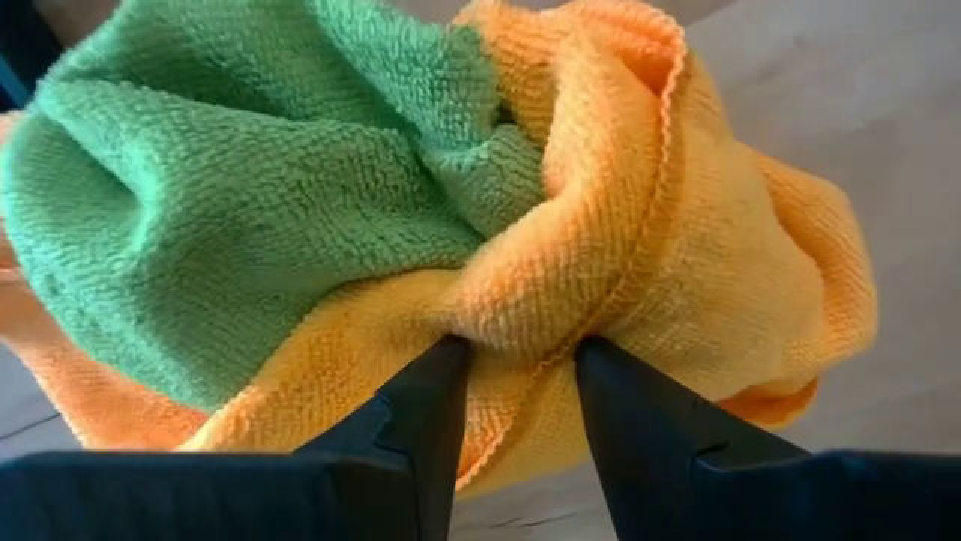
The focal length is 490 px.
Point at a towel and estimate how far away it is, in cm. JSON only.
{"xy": [305, 194], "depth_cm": 8.8}
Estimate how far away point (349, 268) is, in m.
0.10
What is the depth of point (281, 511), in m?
0.04
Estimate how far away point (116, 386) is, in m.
0.13
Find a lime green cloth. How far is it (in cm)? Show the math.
Pixel: (265, 152)
Edges: (32, 284), (470, 30)
Span in the image = √((470 − 32)² + (284 − 30)²) = 506 px
Actual span ≈ 9.5 cm
Distance = focal length × actual span / span in the image = 490 × 9.5 / 506 = 9.2 cm
